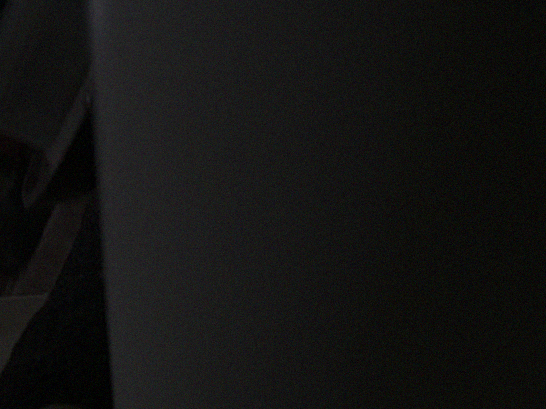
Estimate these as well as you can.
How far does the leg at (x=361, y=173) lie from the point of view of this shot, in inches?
2.1 in

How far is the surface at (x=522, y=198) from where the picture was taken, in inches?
2.1 in

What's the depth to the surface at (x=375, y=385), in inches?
2.4 in

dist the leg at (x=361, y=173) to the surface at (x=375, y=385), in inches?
0.8 in

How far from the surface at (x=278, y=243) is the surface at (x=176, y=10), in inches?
0.9 in

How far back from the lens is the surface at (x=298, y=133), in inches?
2.1 in

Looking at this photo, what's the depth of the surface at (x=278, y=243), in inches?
2.2 in

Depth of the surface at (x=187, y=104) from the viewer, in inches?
2.3 in

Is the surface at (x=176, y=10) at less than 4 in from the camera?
Yep

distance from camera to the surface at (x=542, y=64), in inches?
2.1 in

